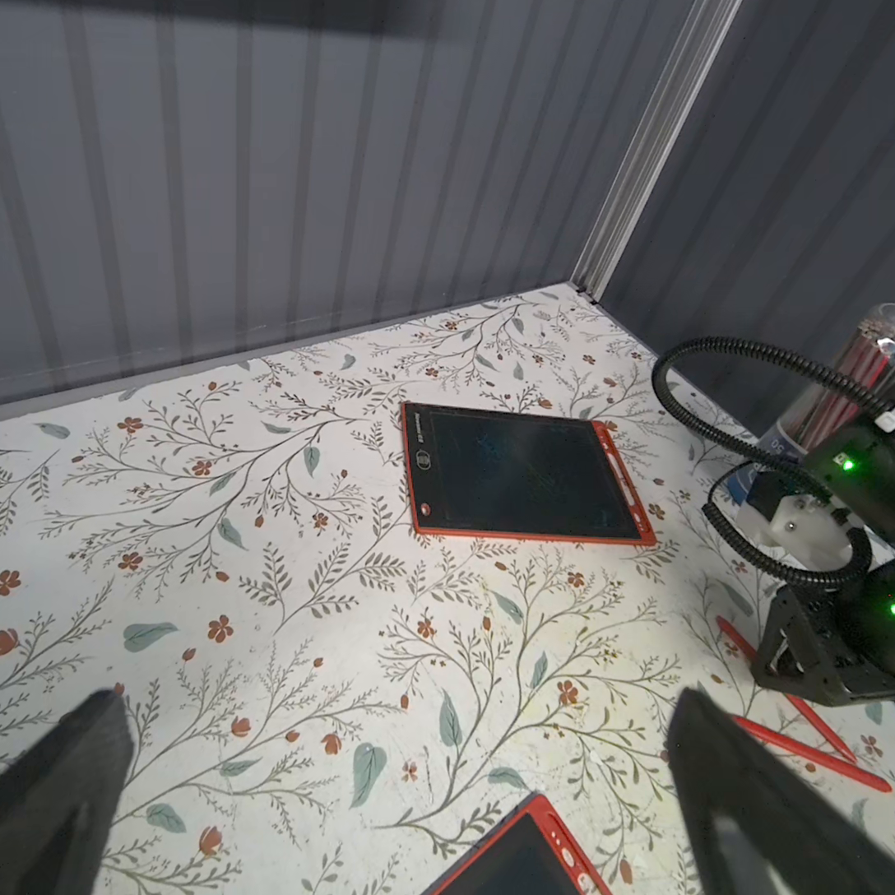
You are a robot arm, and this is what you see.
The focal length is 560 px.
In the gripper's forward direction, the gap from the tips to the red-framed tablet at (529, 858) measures 10.8 centimetres.
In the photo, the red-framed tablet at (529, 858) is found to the right of the gripper.
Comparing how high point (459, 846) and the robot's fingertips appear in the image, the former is lower.
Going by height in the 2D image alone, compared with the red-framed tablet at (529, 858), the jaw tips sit higher.
